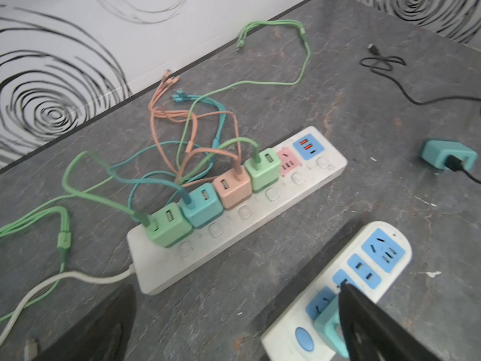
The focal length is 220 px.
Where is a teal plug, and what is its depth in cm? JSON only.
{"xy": [205, 209], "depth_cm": 24.4}
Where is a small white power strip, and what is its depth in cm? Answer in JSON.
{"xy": [293, 341], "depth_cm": 21.3}
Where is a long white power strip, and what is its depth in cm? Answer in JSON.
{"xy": [312, 162], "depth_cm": 30.4}
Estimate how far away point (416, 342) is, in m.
0.062
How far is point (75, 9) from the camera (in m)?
0.359
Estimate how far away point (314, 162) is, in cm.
30.3
